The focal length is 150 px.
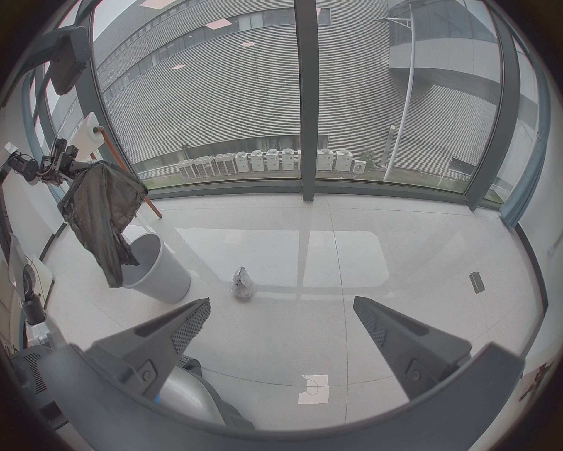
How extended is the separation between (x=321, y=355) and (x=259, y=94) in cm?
111.3

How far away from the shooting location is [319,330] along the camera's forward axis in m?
0.422

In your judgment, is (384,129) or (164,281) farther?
(384,129)

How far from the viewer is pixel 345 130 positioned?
0.679 metres

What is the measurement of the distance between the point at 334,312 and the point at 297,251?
27.7cm

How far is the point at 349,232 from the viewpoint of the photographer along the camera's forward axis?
651 mm

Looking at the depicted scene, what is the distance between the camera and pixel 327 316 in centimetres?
44.6

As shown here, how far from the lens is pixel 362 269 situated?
0.535m

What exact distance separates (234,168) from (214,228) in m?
0.424

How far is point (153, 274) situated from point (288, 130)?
34.43 inches

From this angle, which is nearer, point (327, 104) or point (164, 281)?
point (164, 281)

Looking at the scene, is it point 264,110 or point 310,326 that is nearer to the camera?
point 310,326

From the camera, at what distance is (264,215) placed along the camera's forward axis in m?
0.768

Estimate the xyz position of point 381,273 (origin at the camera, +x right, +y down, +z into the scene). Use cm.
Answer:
(40.2, 18.3, 51.3)

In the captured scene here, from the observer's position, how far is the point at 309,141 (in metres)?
0.626

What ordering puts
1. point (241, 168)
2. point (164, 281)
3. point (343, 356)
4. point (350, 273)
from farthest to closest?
point (241, 168) > point (350, 273) > point (164, 281) > point (343, 356)

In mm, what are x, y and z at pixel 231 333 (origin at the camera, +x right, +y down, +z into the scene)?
(-166, 364, 437)

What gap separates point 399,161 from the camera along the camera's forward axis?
2.413 ft

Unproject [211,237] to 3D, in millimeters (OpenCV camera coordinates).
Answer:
(-343, 52, 707)

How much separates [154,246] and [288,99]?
91.4cm

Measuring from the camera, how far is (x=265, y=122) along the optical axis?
0.706 metres

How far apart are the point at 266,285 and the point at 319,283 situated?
197 millimetres

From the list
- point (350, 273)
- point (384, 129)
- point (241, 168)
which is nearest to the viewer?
point (350, 273)
